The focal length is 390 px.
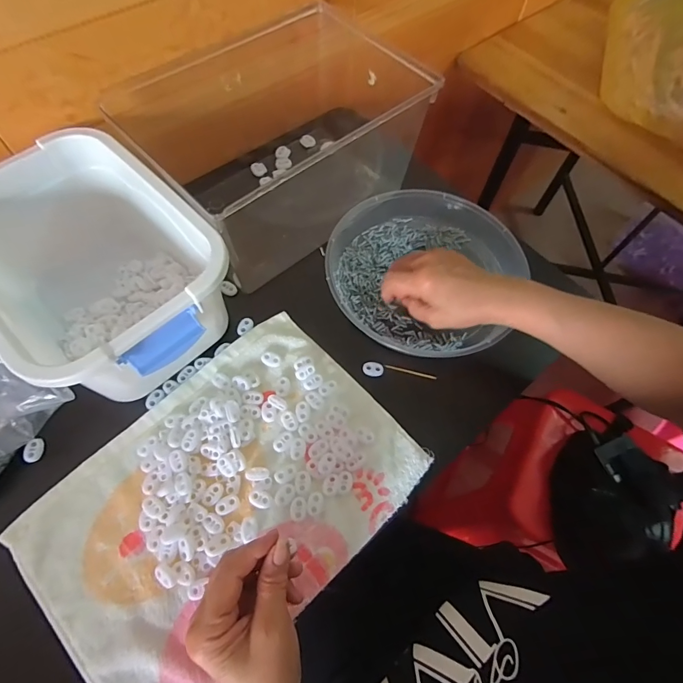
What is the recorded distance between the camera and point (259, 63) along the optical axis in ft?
1.815

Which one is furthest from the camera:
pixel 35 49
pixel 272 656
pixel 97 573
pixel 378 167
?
pixel 378 167

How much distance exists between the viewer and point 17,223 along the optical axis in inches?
16.60

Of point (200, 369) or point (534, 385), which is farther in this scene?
point (534, 385)

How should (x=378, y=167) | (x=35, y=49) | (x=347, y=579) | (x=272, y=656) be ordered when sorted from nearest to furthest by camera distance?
(x=272, y=656)
(x=35, y=49)
(x=347, y=579)
(x=378, y=167)

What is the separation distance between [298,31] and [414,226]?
0.293 m

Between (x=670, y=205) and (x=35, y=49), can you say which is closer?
(x=35, y=49)

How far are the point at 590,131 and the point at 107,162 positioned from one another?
0.733 metres

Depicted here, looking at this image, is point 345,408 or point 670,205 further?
point 670,205

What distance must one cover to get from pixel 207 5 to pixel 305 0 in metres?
0.130

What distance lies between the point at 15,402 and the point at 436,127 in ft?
3.959

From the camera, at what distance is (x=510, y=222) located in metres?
1.610

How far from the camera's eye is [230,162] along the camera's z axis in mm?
593

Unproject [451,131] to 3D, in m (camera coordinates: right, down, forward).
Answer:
(0.321, -0.601, 1.168)

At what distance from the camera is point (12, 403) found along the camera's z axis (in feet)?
1.081

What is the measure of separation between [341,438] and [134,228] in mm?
348

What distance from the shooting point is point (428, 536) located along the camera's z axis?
1.619 feet

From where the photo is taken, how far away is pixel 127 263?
485 mm

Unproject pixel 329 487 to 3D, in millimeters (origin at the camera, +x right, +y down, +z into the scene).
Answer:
(-11, 141, 364)

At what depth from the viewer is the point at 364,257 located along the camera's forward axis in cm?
50.0

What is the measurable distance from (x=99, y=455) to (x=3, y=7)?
1.264ft

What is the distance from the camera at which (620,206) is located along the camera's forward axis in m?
1.446

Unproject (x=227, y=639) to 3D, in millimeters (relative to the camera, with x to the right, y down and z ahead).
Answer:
(-75, 198, 245)
